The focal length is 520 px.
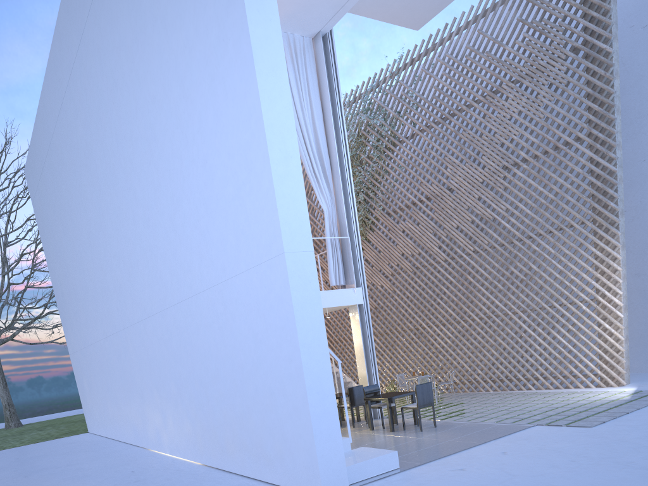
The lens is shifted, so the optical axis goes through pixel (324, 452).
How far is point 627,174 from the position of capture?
5.73m

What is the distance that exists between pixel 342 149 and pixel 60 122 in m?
3.35

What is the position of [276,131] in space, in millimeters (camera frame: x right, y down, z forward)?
(-247, -1658, 2695)

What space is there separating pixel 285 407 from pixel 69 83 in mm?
4644

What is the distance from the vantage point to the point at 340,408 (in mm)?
5474

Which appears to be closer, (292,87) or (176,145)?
(176,145)

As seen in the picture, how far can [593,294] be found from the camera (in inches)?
209

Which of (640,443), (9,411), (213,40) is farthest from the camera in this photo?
(9,411)

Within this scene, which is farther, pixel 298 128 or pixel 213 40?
pixel 298 128

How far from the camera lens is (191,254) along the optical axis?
3.78m

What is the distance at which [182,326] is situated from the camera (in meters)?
4.27

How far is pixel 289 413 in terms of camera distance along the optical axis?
315 cm

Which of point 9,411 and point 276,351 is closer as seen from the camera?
point 276,351

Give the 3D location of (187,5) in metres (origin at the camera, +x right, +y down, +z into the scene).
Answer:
(-0.78, -2.57, 3.00)

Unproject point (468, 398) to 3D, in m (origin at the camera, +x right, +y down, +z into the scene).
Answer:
(1.71, -0.64, 6.17)

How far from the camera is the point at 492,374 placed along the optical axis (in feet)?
21.1

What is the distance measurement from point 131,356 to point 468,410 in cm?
370

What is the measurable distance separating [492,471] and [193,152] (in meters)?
2.78

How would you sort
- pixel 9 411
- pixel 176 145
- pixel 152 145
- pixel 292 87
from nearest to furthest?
pixel 176 145 → pixel 152 145 → pixel 292 87 → pixel 9 411

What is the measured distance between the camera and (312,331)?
2918 mm

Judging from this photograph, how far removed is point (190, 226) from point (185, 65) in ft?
3.02

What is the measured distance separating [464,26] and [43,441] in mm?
8506

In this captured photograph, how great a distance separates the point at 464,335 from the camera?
21.8ft
